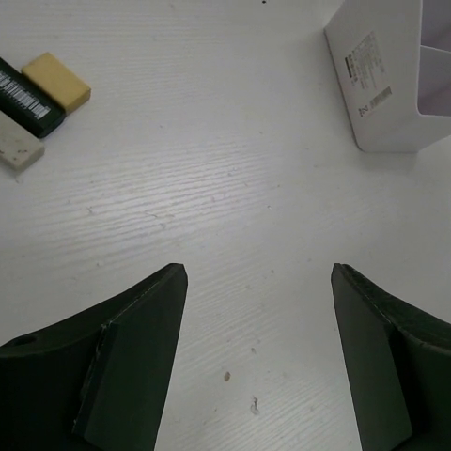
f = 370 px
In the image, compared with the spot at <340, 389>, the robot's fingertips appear higher.
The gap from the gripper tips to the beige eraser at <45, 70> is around 189 mm.
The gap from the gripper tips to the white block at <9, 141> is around 165 mm.
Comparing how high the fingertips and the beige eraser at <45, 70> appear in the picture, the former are lower.
